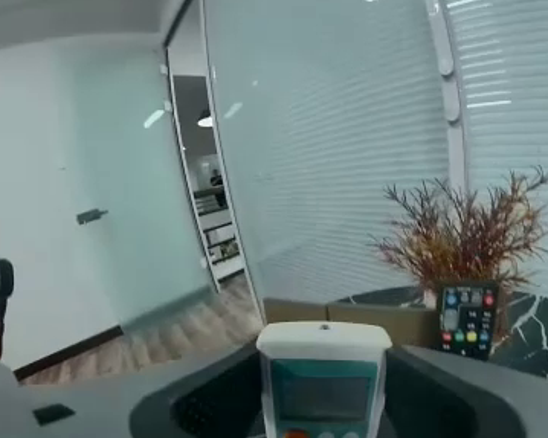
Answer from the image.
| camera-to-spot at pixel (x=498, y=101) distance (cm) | 28.8 |
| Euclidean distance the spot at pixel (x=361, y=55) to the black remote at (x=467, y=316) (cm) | 63.4 |
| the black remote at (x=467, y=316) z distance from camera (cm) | 12.7 |
